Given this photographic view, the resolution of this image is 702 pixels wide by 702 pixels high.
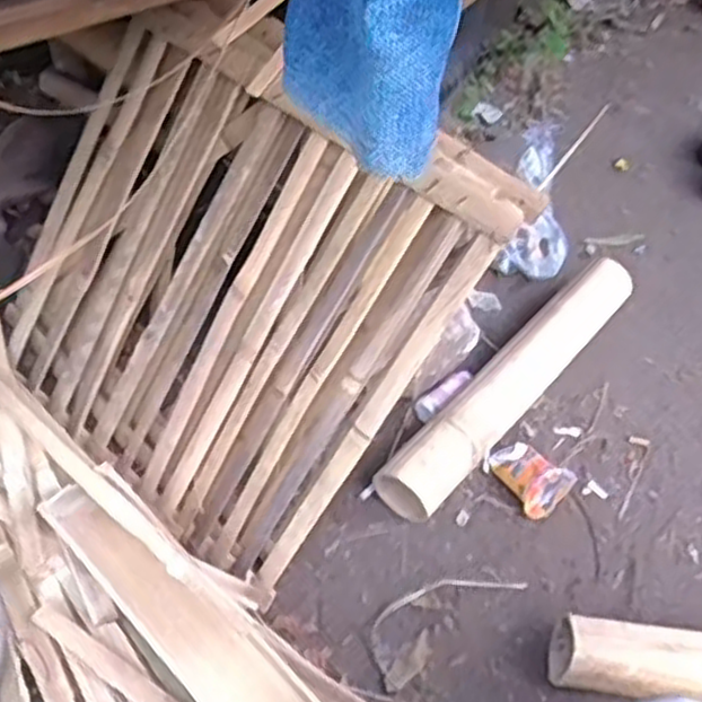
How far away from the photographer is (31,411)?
961mm

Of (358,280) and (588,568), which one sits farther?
(588,568)

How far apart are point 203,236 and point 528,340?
462 mm

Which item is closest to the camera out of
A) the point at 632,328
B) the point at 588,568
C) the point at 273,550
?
the point at 273,550

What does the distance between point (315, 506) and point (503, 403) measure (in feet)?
1.03

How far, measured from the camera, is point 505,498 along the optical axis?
3.330 feet

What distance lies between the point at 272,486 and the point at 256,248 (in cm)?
25.1

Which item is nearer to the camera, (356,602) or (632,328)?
(356,602)

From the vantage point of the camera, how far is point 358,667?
88.0cm

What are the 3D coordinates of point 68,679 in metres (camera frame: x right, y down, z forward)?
(-0.277, 0.322, 0.828)

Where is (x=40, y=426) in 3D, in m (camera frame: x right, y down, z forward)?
(-0.352, 0.085, 0.948)

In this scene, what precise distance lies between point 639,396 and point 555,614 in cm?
35.4

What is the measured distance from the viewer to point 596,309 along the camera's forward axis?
1.19m

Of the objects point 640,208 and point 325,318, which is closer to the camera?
point 325,318

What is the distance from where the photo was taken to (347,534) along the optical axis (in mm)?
976

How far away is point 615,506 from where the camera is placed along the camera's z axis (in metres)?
1.03

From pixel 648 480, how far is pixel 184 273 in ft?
2.04

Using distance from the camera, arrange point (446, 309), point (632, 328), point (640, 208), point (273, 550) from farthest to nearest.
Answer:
point (640, 208)
point (632, 328)
point (273, 550)
point (446, 309)

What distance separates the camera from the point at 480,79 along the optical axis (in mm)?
1564

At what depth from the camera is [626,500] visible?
1.04m

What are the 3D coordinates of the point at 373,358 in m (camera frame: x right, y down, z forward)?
(0.021, 0.007, 0.814)

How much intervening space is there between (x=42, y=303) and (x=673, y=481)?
82.0cm

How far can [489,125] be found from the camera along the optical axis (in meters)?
1.48
